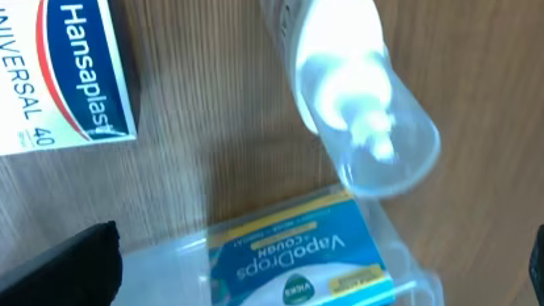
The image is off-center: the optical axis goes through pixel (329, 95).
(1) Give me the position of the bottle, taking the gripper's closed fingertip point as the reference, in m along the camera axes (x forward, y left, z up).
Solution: [0.027, -0.010, 0.030]
